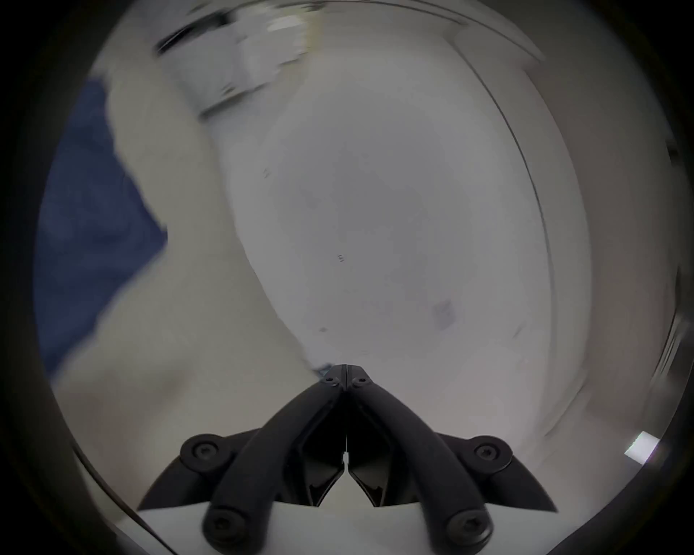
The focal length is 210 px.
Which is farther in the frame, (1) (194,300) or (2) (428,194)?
(2) (428,194)

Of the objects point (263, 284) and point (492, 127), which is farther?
point (492, 127)

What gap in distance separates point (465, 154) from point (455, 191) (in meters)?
0.36

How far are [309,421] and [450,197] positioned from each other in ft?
5.01

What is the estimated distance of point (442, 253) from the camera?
1.30m

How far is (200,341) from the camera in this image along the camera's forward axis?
1.229ft

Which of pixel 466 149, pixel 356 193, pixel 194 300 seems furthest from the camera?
pixel 466 149

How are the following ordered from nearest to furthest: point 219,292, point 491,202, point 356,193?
point 219,292 → point 356,193 → point 491,202

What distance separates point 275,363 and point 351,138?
4.184 feet

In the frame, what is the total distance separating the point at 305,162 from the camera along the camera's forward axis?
104.5 cm

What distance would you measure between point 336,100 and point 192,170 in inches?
39.83

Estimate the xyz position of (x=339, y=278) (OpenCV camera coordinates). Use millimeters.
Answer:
(-46, 2, 1186)

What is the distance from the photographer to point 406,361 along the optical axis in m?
1.36

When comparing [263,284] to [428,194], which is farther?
[428,194]

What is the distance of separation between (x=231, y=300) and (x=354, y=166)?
98.3 centimetres

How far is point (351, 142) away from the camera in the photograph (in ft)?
3.52

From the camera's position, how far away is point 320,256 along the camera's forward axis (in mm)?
1146

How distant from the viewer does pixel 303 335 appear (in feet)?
3.89

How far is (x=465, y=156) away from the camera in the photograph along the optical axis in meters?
1.23

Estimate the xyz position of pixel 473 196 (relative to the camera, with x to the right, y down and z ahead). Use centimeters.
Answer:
(95.4, -62.5, 129.3)

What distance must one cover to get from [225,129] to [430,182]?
1.37 m

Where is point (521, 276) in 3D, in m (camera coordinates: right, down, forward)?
(1.663, -0.018, 1.513)

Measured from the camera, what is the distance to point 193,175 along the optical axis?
21.46 inches
